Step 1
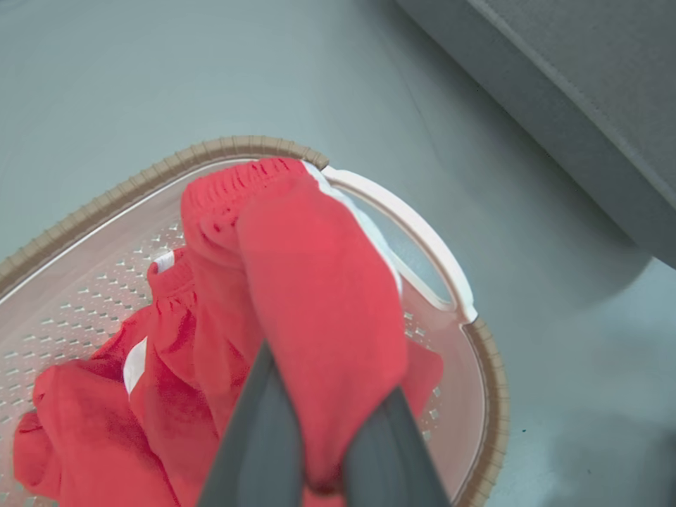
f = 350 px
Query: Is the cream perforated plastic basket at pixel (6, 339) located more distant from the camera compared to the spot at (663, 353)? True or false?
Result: false
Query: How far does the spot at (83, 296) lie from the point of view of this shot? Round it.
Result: Depth: 22 cm.
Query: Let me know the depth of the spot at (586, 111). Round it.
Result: The camera is 29 cm from the spot at (586, 111).
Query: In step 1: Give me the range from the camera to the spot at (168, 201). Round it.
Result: Close to 21 cm.
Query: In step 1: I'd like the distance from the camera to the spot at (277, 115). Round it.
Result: About 38 cm from the camera.
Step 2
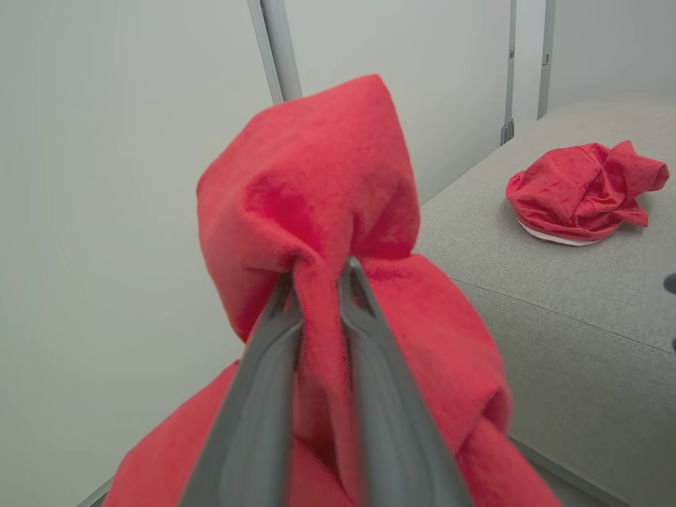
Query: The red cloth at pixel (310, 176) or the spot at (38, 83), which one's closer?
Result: the red cloth at pixel (310, 176)
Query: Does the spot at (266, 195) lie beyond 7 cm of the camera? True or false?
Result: true
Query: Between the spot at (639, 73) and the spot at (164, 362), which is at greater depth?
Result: I'd go with the spot at (639, 73).
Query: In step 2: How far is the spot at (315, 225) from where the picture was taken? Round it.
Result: 9 cm.
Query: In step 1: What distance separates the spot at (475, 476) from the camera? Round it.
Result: Depth: 17 cm.
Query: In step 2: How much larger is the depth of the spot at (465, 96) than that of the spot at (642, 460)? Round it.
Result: Around 84 cm, I think.
